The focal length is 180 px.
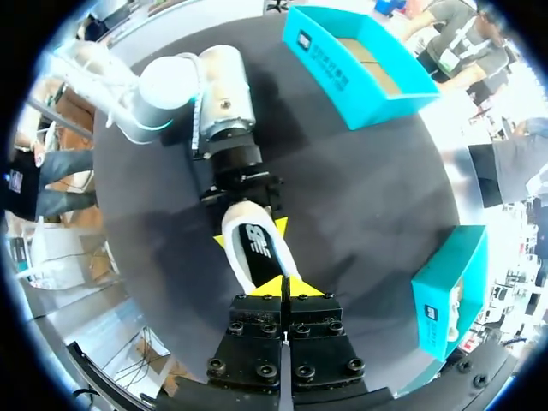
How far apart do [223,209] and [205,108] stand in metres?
0.171

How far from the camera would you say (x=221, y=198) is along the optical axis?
0.282 m

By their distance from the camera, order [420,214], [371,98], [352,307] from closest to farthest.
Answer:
[371,98], [352,307], [420,214]

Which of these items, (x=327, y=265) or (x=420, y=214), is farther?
(x=420, y=214)

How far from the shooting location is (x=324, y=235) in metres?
0.344

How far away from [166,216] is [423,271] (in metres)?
0.630

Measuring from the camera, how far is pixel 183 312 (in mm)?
292

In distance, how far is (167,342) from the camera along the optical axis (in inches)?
10.82

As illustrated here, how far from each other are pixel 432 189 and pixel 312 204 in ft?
1.287

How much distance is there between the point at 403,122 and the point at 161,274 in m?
0.726

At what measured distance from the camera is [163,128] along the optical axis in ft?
0.787

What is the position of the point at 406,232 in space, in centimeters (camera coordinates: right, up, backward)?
(29.9, -5.4, -37.5)

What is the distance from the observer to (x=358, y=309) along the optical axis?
0.347m

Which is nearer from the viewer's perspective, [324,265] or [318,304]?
[318,304]

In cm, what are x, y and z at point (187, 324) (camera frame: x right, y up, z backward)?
(-21.6, -24.9, -29.0)

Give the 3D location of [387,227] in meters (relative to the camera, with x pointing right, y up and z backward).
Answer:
(0.232, -0.038, -0.366)

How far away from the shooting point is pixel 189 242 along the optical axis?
1.000 feet

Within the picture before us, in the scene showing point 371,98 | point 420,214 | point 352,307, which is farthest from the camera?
point 420,214

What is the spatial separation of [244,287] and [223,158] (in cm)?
17.7

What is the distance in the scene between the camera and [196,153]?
259mm

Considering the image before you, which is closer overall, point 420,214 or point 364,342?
point 364,342

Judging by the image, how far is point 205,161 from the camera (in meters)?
0.317

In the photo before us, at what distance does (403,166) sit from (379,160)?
0.084 m
